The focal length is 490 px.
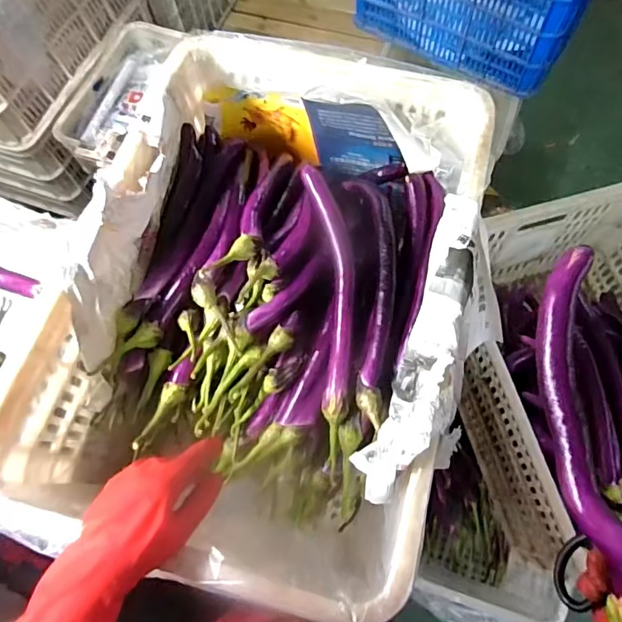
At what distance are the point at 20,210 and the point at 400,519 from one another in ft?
2.00

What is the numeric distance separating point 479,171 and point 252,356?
34.0cm

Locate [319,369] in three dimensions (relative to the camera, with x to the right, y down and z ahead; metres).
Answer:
(0.011, 0.070, 0.580)

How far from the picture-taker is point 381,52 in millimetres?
1480

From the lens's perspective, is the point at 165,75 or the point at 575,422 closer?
the point at 575,422

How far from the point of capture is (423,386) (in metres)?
0.47

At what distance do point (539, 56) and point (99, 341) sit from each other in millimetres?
1282

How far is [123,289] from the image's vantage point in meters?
0.60

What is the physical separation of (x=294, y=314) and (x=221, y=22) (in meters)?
1.58

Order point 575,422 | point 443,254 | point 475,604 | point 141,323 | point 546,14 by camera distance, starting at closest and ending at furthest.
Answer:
point 575,422
point 443,254
point 141,323
point 475,604
point 546,14

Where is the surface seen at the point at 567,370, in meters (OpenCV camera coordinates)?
(0.225, 0.052, 0.413)

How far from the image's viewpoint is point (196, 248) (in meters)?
0.63

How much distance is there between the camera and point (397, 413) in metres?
0.48

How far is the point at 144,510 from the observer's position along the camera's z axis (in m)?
0.40

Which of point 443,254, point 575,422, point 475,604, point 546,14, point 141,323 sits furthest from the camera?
point 546,14

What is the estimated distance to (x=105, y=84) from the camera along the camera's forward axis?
129.2 cm

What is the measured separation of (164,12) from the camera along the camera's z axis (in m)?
1.48

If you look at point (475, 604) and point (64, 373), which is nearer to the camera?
point (64, 373)

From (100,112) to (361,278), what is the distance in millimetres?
973

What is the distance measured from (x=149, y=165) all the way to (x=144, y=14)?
1.09 metres

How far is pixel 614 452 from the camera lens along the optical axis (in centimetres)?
73.7

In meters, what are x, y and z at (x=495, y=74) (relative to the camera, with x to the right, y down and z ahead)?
(0.516, -0.660, 1.335)

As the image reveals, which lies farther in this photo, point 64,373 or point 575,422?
point 64,373
